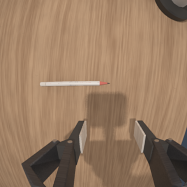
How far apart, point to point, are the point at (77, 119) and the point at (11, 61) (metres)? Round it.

About 0.17 m.

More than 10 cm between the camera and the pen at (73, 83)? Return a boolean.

True

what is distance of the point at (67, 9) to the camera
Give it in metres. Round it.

About 0.19 m.

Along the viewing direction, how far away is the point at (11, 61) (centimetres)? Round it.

About 21 cm.

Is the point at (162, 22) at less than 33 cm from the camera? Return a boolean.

True

